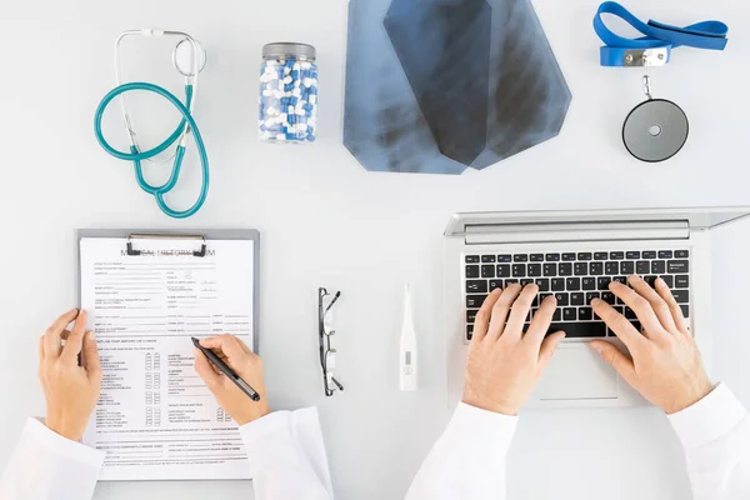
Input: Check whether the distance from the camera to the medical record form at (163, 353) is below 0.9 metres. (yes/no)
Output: no
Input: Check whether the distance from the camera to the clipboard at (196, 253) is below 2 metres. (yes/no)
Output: yes
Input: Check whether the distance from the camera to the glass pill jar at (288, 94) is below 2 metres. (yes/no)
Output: yes
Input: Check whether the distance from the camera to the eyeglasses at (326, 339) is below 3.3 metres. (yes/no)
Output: yes
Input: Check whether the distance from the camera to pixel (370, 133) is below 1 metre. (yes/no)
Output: no
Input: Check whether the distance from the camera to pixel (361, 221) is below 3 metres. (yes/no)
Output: yes
